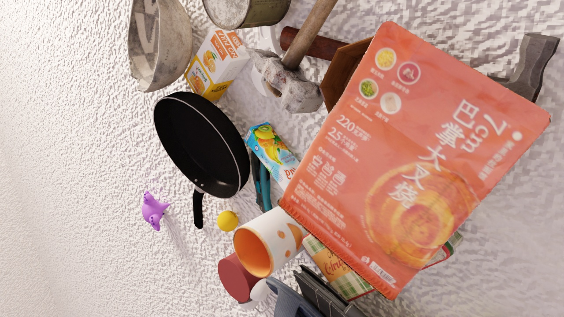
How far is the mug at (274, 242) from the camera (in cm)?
61.7
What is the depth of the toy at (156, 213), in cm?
95.9
